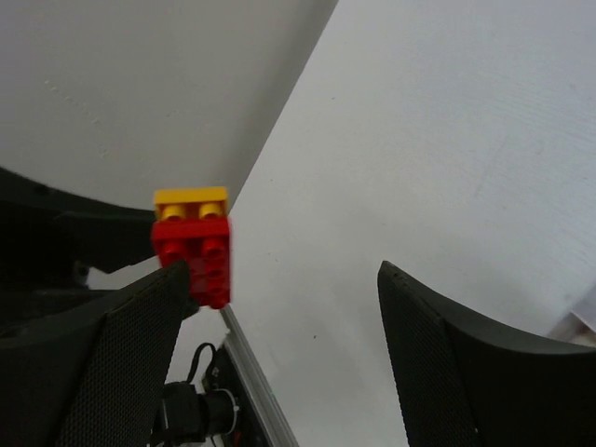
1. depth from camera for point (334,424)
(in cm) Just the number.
44
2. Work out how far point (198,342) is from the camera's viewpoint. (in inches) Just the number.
27
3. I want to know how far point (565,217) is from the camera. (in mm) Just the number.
298
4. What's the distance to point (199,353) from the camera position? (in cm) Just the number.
68
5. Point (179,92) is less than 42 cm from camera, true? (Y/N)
N
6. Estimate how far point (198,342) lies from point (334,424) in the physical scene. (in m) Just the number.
0.35
